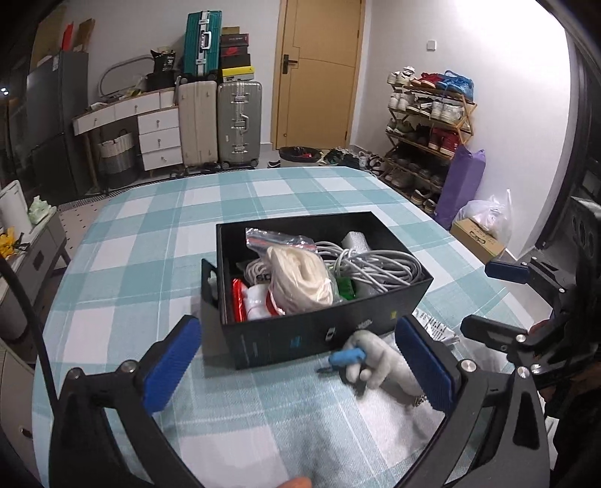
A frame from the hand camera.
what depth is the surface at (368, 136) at 2.22 metres.
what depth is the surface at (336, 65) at 1.83 metres.
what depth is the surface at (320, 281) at 0.18 metres.
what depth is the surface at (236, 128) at 1.57 metres.
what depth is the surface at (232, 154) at 1.70 metres.
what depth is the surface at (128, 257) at 0.27 metres.
